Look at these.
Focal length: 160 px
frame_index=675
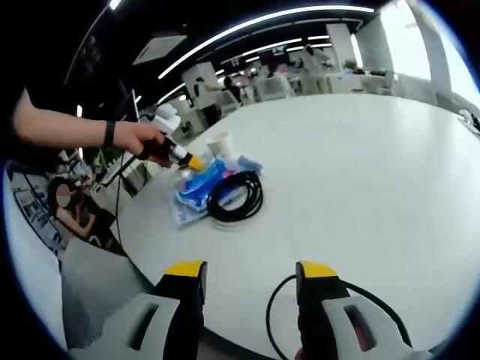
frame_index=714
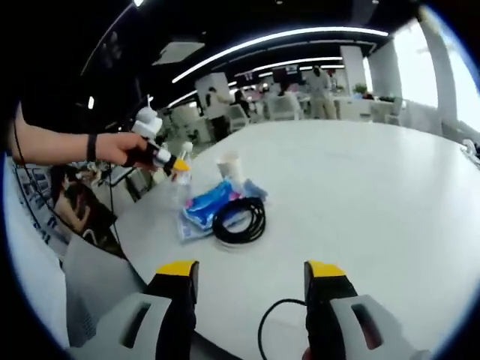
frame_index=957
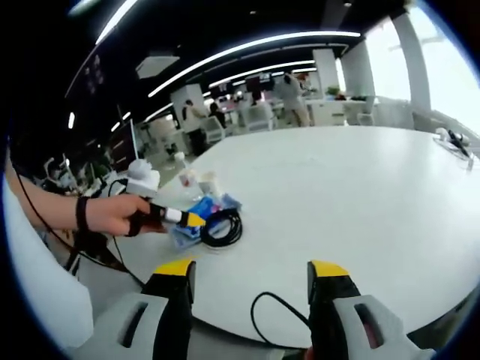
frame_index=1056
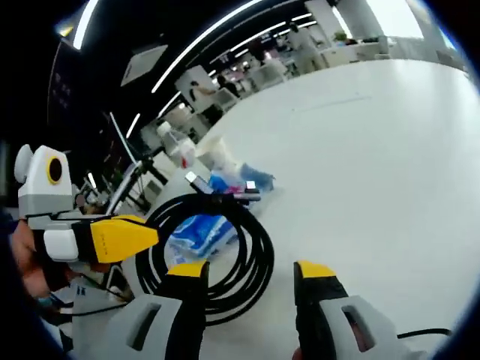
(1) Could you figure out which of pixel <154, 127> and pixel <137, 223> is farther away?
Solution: pixel <154, 127>
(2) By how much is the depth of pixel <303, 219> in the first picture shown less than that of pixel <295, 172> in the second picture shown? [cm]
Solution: 21.6
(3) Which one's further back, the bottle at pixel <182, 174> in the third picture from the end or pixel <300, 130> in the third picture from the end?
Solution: pixel <300, 130> in the third picture from the end
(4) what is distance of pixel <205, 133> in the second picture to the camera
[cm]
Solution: 393.4
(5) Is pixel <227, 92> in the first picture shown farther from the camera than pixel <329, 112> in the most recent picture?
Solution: yep
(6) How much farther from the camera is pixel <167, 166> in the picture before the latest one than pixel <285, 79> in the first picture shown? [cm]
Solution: 153.6
